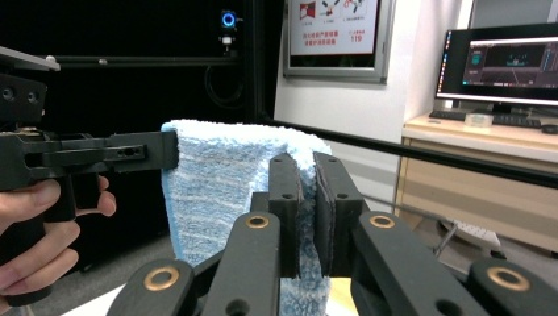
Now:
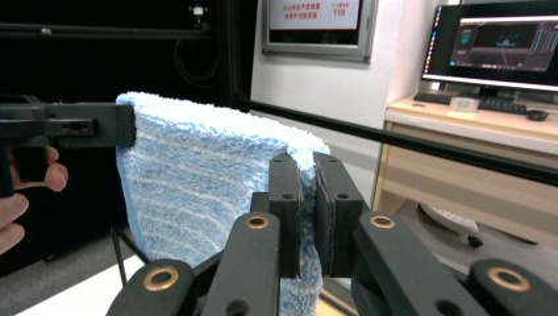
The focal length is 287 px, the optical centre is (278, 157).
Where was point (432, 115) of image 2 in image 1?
[448, 130]
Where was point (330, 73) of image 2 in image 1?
[349, 93]
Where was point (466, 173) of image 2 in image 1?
[484, 185]
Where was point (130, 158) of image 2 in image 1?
moved
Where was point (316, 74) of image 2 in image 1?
[335, 95]
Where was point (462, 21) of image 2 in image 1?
[472, 44]
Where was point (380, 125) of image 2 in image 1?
[398, 141]
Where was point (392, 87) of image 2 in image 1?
[408, 105]
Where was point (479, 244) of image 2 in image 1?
[502, 258]
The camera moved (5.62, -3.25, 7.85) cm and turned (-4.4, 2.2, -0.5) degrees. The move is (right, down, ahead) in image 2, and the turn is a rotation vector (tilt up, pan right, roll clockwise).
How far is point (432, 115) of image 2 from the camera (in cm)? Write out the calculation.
Match in image 1: (448, 130)
Lens distortion: small
Without the rotation = (448, 130) rotated by (4.4, -2.2, 0.5) degrees = (435, 110)
Shift in y = 110 - 115 = -5 px, too small to triangulate
Depth by eye ≈ 114.7 cm
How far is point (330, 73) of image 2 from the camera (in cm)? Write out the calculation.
Match in image 1: (349, 93)
Lens distortion: small
Without the rotation = (349, 93) rotated by (4.4, -2.2, 0.5) degrees = (339, 71)
Shift in x = 339 - 330 = 9 px, too small to triangulate
Depth by eye ≈ 134.1 cm
